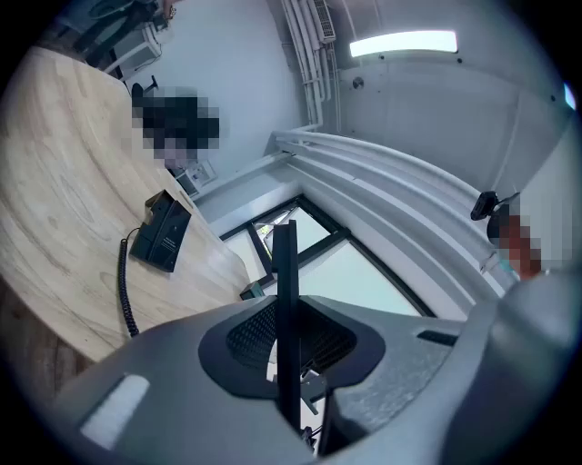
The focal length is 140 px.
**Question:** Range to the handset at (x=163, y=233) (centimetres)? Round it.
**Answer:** 28 centimetres.

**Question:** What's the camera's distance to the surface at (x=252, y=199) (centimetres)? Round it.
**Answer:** Depth: 177 centimetres.

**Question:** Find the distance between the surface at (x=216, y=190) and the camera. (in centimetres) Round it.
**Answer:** The surface at (x=216, y=190) sits about 227 centimetres away.

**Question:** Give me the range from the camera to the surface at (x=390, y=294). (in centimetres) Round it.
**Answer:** Looks like 98 centimetres.

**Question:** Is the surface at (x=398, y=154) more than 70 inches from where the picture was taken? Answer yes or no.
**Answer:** No

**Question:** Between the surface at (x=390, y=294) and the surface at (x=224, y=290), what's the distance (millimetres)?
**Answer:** Roughly 1287 millimetres.

